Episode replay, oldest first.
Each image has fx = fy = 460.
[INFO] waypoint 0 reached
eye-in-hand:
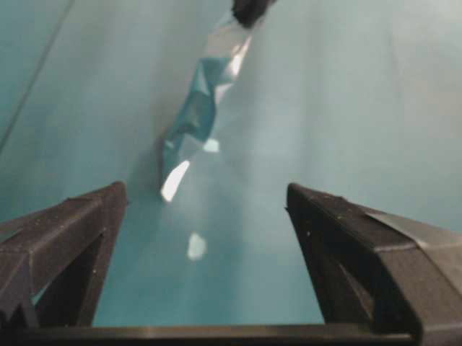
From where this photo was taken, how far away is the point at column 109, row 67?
Looks like 394 millimeters.
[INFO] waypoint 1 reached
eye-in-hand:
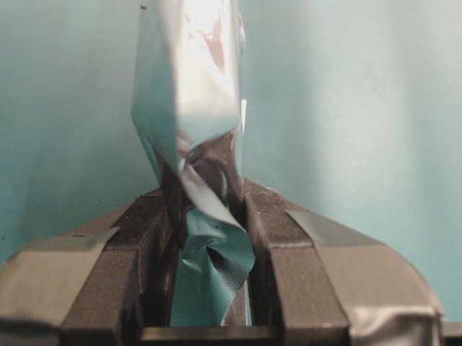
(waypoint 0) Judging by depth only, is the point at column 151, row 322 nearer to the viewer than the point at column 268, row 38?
Yes.
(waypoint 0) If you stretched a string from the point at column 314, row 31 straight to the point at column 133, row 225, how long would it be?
Approximately 301 millimeters.
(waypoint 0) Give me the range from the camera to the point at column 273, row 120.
Approximately 398 millimeters.
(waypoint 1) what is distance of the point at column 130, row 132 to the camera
It's roughly 185 millimeters from the lens.
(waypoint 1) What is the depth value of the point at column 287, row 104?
The camera is 191 millimeters from the point at column 287, row 104.
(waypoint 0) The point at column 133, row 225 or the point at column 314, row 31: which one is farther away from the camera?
My answer is the point at column 314, row 31.
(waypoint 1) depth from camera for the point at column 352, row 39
Roughly 199 millimeters from the viewpoint.
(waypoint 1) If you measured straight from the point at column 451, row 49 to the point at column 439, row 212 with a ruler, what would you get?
Around 73 millimeters, point to point.
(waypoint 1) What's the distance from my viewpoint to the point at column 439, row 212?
Maybe 180 millimeters.
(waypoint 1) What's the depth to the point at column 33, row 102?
The depth is 188 millimeters.
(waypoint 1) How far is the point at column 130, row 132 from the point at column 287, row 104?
66 millimeters or so.
